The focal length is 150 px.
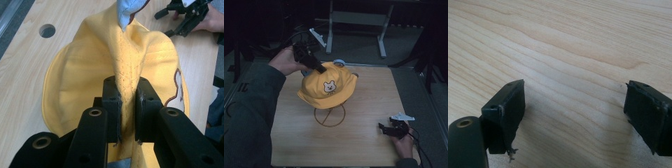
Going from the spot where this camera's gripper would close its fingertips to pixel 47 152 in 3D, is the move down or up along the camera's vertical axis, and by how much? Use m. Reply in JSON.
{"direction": "down", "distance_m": 0.017}

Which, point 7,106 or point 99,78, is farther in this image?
point 7,106

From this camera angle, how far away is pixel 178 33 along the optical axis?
427 millimetres

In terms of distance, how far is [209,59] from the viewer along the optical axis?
18.11 inches

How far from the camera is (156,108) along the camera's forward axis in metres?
0.08

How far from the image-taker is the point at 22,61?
0.43 metres

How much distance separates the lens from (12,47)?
44.3 cm

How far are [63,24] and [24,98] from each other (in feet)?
0.83

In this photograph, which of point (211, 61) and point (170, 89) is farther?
point (211, 61)

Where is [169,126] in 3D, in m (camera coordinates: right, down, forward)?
(0.024, 0.018, 0.063)

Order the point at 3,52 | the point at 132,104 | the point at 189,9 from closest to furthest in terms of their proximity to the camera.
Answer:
the point at 132,104
the point at 189,9
the point at 3,52

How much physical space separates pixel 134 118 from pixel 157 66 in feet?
0.23

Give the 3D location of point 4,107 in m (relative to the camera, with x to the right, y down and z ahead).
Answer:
(-0.287, 0.063, 0.397)

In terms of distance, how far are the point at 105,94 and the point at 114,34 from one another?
0.04m

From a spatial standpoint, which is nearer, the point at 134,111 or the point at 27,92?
the point at 134,111

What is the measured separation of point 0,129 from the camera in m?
0.38

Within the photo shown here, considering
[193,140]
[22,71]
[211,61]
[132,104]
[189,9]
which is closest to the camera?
[193,140]

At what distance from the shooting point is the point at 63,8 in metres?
0.49

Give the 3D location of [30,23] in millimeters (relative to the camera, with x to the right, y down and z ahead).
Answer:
(-256, -190, 468)

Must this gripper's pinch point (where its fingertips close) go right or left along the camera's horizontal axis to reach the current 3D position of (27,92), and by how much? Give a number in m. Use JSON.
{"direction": "left", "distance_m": 0.242}

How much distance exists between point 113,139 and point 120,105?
0.062 ft

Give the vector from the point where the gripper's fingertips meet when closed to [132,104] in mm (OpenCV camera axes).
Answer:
(3, 6, -21)

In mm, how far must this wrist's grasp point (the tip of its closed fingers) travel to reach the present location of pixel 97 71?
49

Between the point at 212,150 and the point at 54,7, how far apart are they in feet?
1.84

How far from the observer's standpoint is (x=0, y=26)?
113.6 cm

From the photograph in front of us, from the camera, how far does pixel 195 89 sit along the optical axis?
433 mm
